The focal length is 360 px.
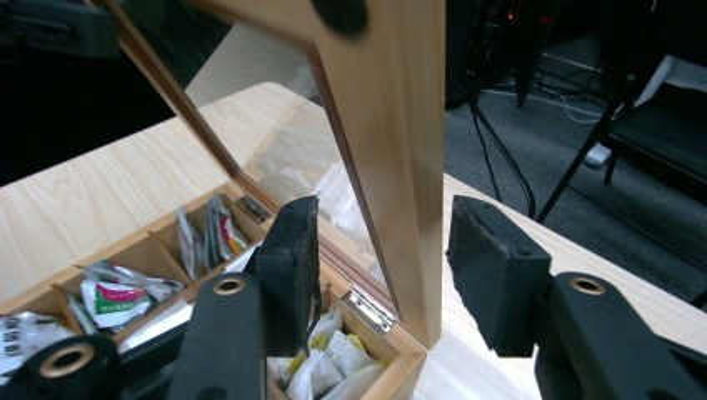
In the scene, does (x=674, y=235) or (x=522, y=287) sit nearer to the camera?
(x=522, y=287)

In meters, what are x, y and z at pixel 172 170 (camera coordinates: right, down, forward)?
(-0.231, -0.037, 0.463)

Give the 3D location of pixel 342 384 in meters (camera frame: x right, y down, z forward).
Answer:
(-0.006, 0.114, 0.223)

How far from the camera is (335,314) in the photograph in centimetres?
26.2

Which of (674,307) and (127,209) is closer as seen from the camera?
(674,307)

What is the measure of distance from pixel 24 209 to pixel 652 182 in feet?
5.970

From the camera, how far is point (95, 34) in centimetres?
18.7

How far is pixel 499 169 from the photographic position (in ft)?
4.729

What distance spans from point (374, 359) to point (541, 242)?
9.30 inches

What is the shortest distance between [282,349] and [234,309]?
0.070ft

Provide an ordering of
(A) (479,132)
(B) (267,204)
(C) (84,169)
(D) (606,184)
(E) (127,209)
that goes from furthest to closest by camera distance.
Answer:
1. (A) (479,132)
2. (D) (606,184)
3. (C) (84,169)
4. (E) (127,209)
5. (B) (267,204)

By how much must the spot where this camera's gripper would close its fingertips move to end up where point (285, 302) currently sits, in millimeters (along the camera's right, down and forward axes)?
(-22, 14, -40)

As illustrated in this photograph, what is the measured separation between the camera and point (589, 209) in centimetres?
128.9

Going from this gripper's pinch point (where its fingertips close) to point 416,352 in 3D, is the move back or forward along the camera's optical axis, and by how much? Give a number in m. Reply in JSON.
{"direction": "forward", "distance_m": 0.113}

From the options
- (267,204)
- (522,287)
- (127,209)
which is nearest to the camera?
(522,287)

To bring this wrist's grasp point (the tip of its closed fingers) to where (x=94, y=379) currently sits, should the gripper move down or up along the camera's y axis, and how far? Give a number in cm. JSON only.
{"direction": "down", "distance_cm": 1.9}

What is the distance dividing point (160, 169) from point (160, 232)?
7.90 inches

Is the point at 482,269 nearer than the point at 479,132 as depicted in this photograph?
Yes

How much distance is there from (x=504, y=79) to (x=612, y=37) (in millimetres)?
491

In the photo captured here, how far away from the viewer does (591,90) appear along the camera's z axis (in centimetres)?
184.3

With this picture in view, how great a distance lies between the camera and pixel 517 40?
1.862 meters

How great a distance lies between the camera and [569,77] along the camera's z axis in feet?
6.384

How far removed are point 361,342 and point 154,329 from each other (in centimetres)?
14.2

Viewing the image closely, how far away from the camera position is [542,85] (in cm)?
190.6

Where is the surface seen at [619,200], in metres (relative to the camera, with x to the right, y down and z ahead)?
(0.977, 0.005, 1.318)

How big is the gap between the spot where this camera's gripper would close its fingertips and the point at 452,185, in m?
0.356

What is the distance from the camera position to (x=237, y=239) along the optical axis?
31.2 centimetres
